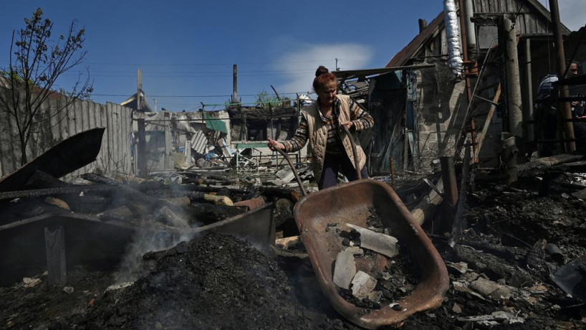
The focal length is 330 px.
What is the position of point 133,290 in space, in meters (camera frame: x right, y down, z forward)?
(-1.04, 0.82, 2.13)

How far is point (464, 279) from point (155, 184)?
12.8 ft

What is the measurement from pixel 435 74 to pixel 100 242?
28.0 ft

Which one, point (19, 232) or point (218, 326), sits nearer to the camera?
point (218, 326)

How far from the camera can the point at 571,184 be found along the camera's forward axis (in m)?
3.99

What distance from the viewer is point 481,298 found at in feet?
8.15

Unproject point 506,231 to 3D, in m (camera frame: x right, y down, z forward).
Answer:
(2.37, 0.74, 3.80)

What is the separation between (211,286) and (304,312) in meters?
0.63

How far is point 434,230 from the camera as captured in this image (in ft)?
12.6

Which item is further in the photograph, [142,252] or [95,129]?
[95,129]

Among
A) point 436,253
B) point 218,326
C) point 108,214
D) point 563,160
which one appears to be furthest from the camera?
point 563,160

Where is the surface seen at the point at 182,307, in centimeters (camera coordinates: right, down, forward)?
(-68, 87, 200)

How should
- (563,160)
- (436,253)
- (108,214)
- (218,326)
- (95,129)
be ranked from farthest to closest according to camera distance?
(563,160) → (95,129) → (108,214) → (436,253) → (218,326)

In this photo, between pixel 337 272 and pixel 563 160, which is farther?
pixel 563 160

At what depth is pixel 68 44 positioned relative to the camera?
522cm

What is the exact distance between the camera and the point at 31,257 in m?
2.60

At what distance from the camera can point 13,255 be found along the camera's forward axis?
8.25ft

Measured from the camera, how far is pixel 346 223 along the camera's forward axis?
2879mm

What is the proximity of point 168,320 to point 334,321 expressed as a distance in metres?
1.00

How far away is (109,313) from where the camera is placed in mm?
1960

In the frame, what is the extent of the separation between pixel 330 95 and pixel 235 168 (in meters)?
11.7

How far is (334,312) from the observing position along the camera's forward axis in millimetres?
2189

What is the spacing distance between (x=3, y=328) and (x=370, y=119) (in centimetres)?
337
